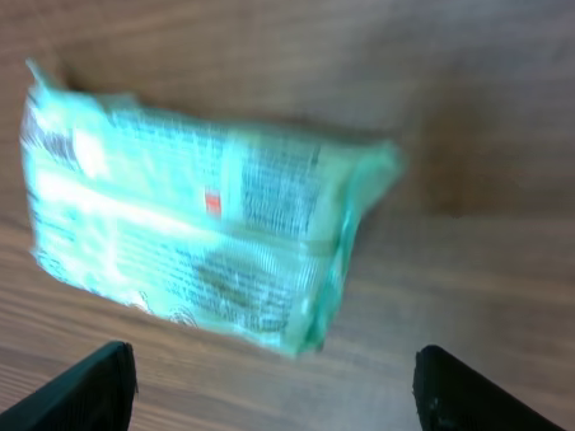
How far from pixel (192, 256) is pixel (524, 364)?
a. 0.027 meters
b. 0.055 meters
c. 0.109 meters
c
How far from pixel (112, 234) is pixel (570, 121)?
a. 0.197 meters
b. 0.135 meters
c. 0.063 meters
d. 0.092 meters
b
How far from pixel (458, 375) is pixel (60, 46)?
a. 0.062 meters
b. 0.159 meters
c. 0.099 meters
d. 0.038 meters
b
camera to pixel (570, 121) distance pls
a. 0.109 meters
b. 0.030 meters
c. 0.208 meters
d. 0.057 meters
a
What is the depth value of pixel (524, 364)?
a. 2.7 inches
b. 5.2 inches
b
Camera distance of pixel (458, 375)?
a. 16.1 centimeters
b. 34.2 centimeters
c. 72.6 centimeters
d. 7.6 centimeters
d
